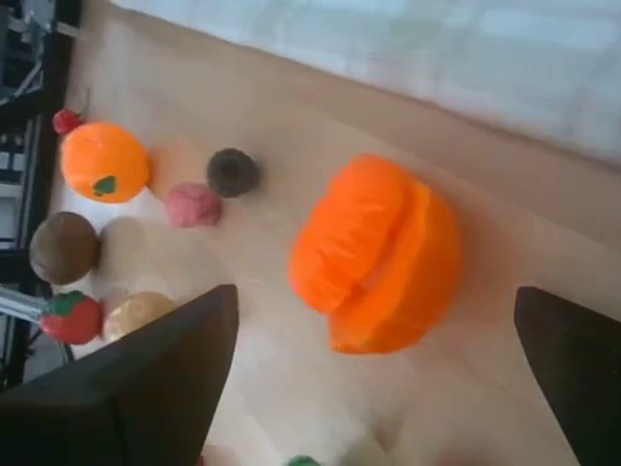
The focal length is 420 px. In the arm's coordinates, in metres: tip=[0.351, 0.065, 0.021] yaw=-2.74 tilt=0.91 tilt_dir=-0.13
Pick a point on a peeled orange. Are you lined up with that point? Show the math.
Peeled orange: pixel (375, 253)
Where the gripper would land if lowered vertically: (386, 300)
Offset right in the picture ≈ -0.001 m
Offset up in the picture ≈ 0.012 m
Picture right, in the arm's axes = (cos(yaw), sin(yaw)) = (cos(-2.74), sin(-2.74)) = (-0.920, -0.391)
Picture up, in the arm's axes = (-sin(yaw), cos(yaw)) = (0.391, -0.920)
Move = offset right × picture right + offset up × picture up = -0.001 × (-0.920, -0.391) + 0.012 × (0.391, -0.920) = (0.006, -0.011) m
Goal = tip + move = (0.351, 0.065) + (0.006, -0.011) = (0.357, 0.054) m
Length of the move = √(0.006² + (-0.011)²) = 0.013 m
Lined up (within 0.02 m)? 0.013 < 0.02, so yes
